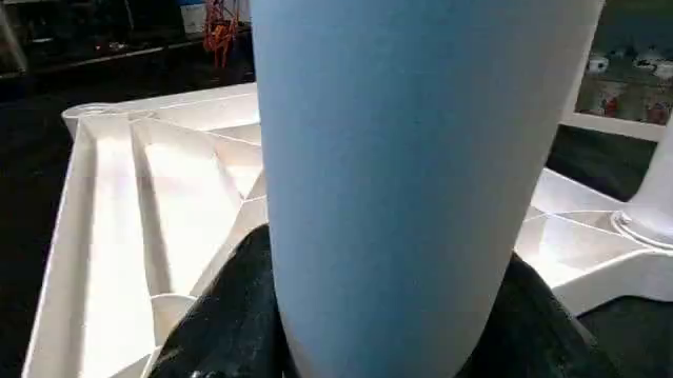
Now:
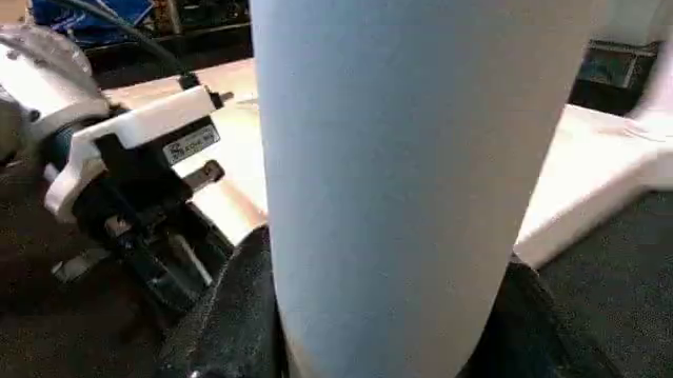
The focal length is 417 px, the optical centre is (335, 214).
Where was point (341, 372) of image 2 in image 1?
moved
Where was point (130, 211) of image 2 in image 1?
out of view
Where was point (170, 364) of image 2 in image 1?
on the gripper
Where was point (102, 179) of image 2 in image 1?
out of view
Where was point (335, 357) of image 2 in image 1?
moved
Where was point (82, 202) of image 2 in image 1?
out of view
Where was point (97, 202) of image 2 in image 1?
out of view
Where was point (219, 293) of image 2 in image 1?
on the gripper
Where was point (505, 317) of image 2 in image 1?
on the gripper
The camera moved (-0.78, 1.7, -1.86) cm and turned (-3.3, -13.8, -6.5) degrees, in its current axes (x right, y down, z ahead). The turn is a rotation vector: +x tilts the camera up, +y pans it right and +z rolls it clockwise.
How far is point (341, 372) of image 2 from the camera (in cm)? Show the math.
Match in image 1: it moved, so can't triangulate
Depth ≈ 6.7 cm
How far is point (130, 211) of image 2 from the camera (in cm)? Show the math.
Match in image 1: out of view, so can't triangulate
Depth ≈ 22.1 cm
